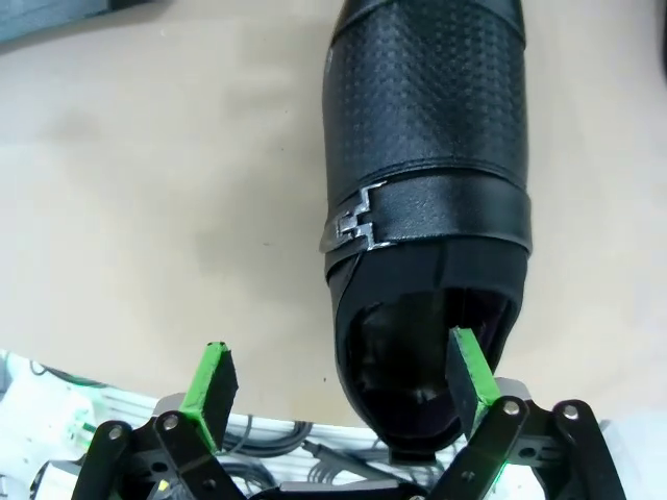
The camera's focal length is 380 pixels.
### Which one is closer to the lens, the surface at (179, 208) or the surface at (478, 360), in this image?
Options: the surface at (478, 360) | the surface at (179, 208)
the surface at (478, 360)

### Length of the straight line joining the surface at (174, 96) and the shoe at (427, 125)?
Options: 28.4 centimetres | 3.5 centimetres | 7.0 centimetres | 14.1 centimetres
14.1 centimetres

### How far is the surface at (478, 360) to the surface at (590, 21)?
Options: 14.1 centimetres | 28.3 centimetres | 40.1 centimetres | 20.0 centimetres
20.0 centimetres

